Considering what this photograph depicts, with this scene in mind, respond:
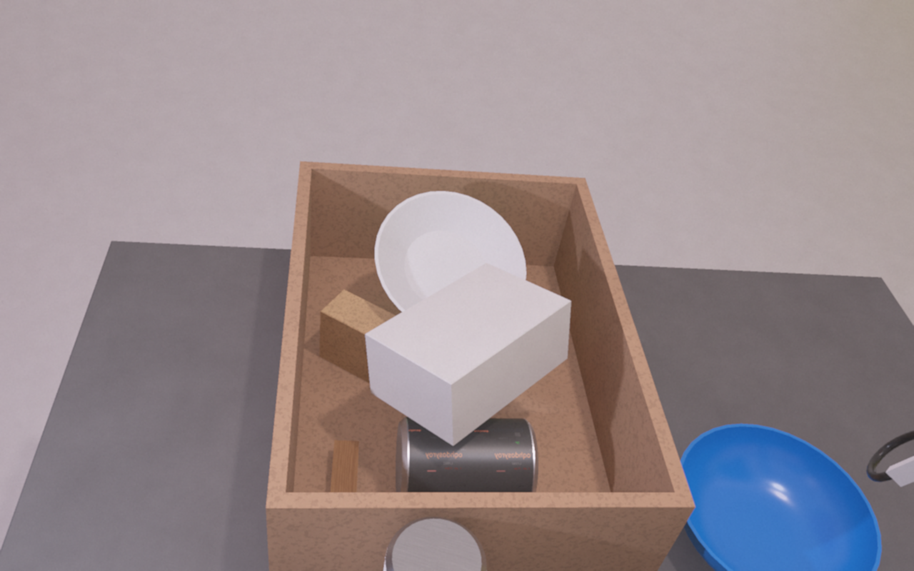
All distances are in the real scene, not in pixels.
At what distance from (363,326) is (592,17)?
2.530 m

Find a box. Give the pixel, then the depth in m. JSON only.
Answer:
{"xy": [468, 350], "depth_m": 0.619}

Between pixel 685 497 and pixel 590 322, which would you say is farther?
pixel 590 322

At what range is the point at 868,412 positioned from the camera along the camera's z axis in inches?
33.09

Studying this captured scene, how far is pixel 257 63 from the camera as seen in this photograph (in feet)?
7.982

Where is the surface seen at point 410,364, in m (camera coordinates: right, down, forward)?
(-0.035, 0.059, 0.613)

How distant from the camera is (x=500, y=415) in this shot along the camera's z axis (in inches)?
30.41

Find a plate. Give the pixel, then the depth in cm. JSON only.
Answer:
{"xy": [441, 245], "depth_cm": 79.4}

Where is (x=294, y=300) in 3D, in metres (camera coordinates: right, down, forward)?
(-0.136, 0.013, 0.683)

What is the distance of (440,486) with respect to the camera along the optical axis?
0.644 meters

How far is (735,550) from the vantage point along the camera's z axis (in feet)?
2.283

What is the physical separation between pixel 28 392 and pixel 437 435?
1138mm

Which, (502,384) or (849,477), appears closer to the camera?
(502,384)

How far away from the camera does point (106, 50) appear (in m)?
2.379

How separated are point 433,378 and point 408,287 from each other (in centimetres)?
17.9

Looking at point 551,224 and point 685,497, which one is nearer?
point 685,497

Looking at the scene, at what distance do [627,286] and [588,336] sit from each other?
15.6 centimetres

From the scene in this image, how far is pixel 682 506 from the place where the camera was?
583mm

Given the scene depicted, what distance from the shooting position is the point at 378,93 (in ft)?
7.861
